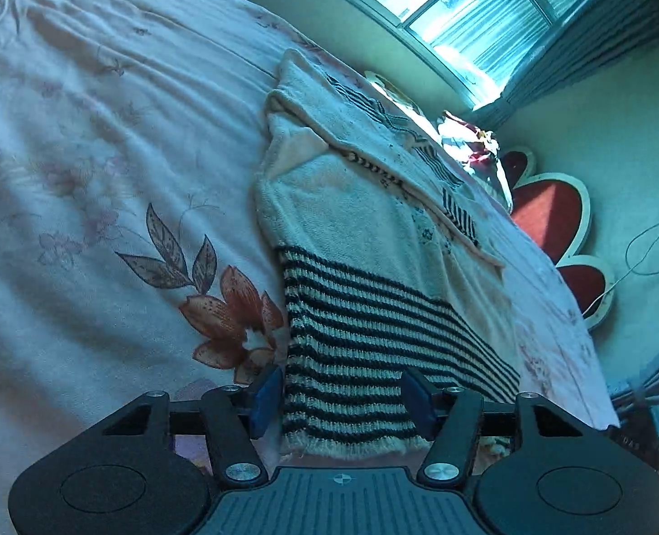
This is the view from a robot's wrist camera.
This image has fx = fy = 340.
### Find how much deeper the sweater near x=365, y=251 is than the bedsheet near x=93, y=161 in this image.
Around 11.2 centimetres.

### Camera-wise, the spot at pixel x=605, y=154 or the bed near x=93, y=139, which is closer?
The bed near x=93, y=139.

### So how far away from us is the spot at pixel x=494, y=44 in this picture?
Around 173.5 centimetres.

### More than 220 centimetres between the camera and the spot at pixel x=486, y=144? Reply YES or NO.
NO.

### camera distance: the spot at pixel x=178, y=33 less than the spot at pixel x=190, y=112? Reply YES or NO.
NO.

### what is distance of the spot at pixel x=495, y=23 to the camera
Around 162.0 centimetres.

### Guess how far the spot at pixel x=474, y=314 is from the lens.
Around 31.5 centimetres.

